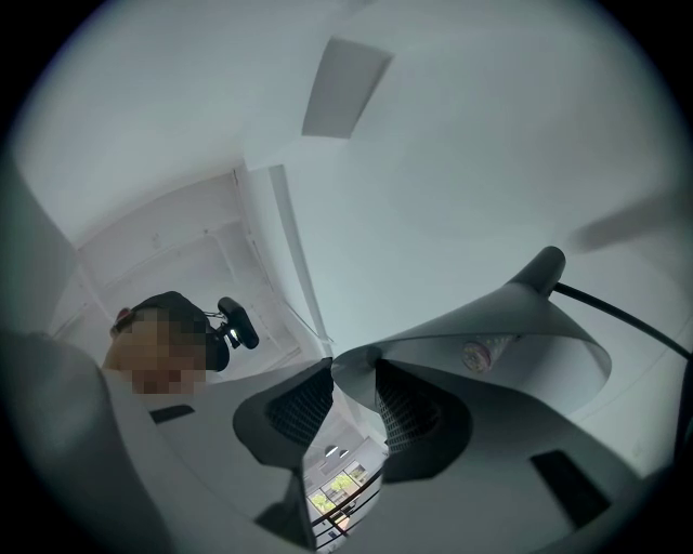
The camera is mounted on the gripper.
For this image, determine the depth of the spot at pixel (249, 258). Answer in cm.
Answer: About 152.0 cm.
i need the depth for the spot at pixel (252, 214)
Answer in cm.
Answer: Looks like 111.9 cm.
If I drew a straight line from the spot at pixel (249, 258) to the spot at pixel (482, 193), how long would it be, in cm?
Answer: Roughly 183.7 cm.
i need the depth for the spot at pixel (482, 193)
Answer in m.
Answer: Approximately 0.209 m.
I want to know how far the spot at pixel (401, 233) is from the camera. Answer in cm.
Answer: About 36.7 cm.
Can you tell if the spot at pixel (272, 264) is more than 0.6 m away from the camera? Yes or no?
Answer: Yes.
